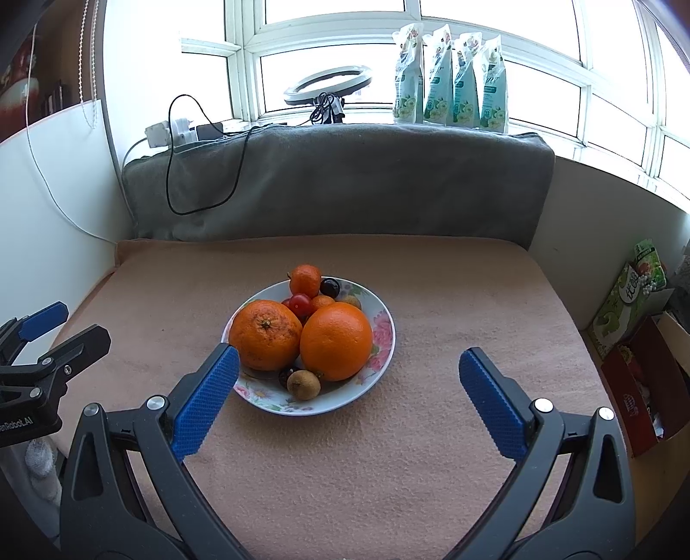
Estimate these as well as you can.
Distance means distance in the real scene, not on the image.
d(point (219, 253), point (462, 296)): 0.402 m
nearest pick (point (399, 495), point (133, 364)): point (399, 495)
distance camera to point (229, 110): 0.918 m
